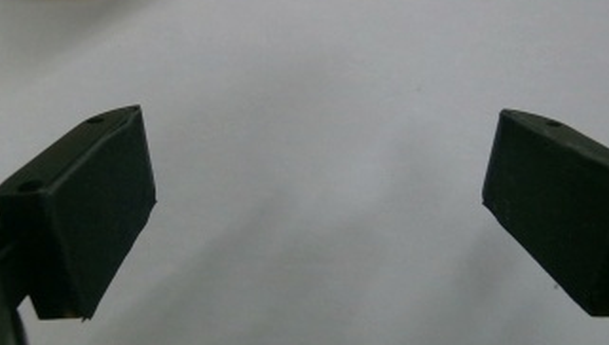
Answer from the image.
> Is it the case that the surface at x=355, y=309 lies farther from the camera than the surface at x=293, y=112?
nope
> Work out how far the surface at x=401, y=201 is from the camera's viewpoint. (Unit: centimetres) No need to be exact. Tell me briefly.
Approximately 14 cm.
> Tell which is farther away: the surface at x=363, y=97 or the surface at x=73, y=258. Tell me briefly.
Looks like the surface at x=363, y=97.
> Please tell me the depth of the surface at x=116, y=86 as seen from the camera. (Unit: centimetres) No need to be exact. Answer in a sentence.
I'd say 16 cm.
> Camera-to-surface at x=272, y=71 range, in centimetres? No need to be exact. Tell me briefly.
Roughly 16 cm.
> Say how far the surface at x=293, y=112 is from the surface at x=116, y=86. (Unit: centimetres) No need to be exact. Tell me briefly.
Just about 7 cm.
